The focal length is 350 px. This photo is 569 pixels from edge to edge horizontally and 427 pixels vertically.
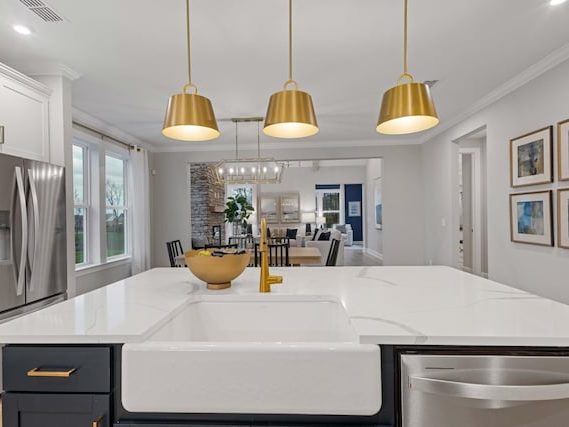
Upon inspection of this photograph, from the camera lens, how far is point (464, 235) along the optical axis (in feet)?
21.7

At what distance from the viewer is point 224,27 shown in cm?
243

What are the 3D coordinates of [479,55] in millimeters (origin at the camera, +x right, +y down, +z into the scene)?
(1640, -1330, 2966)

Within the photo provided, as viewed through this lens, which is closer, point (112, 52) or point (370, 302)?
point (370, 302)

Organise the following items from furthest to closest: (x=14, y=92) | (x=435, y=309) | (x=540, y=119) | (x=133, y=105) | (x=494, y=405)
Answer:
(x=133, y=105) → (x=540, y=119) → (x=14, y=92) → (x=435, y=309) → (x=494, y=405)

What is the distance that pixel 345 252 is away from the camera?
11.1 meters

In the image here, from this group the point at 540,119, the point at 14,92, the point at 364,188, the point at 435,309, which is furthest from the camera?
the point at 364,188

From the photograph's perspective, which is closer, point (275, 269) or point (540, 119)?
point (275, 269)

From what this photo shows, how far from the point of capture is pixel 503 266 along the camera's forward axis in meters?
3.77

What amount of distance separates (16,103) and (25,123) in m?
0.15

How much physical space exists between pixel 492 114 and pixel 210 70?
3.13m

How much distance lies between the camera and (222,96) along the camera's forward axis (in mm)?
3851

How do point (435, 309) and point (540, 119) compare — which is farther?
point (540, 119)

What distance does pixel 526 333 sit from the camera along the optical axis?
96 centimetres

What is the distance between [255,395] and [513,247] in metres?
3.58

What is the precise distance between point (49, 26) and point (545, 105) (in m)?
3.98

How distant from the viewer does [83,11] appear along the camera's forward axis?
7.26 feet

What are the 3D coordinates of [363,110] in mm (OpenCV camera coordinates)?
(990, -1292, 4405)

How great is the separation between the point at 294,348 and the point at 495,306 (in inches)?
30.8

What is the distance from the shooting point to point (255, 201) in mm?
11850

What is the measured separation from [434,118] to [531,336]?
0.88 metres

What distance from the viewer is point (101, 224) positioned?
459 cm

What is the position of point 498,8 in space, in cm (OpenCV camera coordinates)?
(138, -132, 228)
